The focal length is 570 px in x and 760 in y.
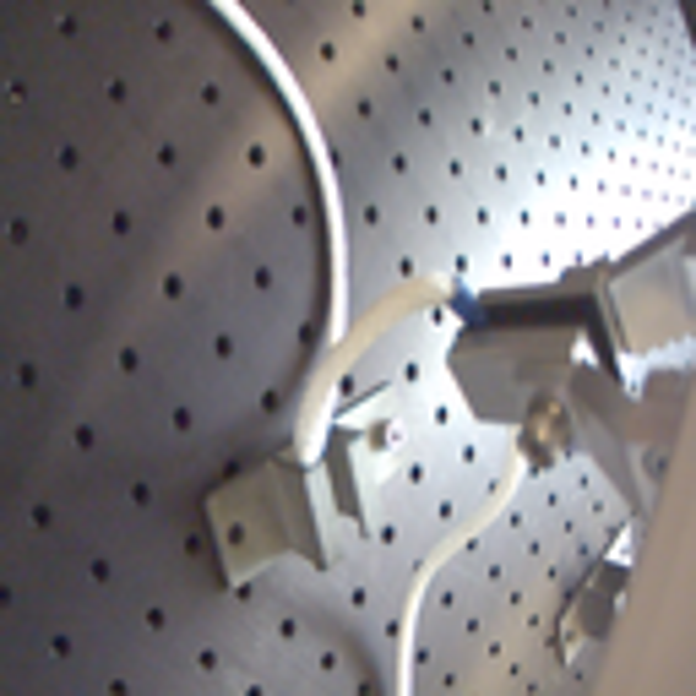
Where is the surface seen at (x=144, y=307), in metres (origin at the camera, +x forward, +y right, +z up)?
(0.184, -0.070, 0.011)

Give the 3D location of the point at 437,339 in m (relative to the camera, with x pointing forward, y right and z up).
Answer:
(0.261, 0.039, 0.004)

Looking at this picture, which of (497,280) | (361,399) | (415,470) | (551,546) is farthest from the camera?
(551,546)

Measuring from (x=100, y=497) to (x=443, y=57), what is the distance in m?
0.21

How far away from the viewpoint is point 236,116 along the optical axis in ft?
0.66

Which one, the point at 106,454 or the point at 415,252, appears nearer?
the point at 106,454

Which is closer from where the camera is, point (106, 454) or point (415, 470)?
point (106, 454)

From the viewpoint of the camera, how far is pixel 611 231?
35.4cm

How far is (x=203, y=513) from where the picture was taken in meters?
0.20

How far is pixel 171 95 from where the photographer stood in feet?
0.61

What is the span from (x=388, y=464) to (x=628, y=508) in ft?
0.76

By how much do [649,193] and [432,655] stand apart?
0.30m

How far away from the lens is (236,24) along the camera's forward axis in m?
0.20

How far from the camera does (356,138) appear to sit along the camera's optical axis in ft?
0.77

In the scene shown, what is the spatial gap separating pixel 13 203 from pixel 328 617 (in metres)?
0.17

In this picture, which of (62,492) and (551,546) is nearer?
(62,492)

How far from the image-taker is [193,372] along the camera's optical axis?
0.20 meters

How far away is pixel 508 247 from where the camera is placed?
0.29 meters

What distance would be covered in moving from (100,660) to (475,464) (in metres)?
0.18

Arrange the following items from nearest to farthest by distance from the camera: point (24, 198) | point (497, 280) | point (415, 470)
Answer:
point (24, 198)
point (415, 470)
point (497, 280)

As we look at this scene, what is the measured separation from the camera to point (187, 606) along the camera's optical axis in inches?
7.64

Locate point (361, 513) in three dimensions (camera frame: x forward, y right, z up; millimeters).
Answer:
(204, 3, -44)

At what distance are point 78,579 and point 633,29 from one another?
1.473ft
